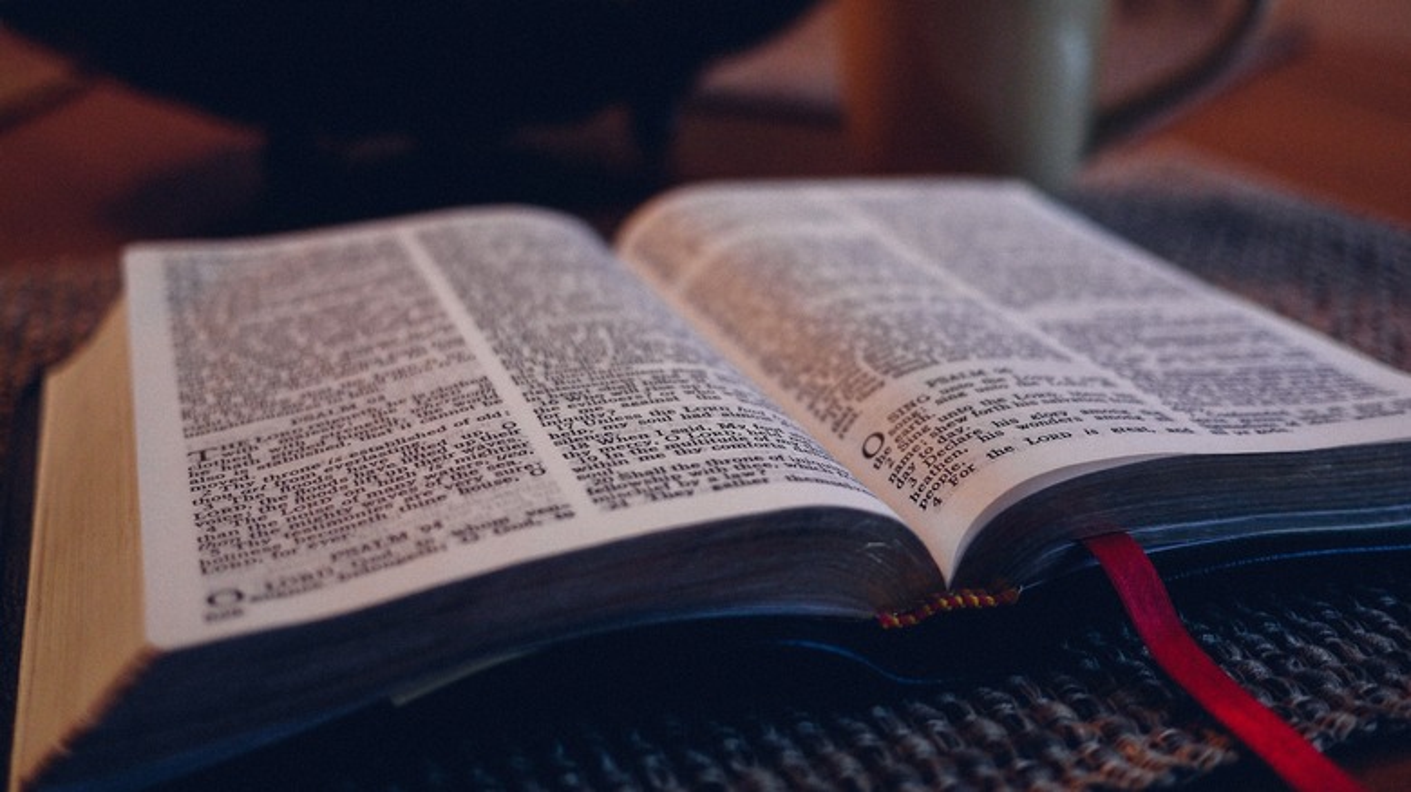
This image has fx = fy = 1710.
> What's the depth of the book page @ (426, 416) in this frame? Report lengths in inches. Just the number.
12.4
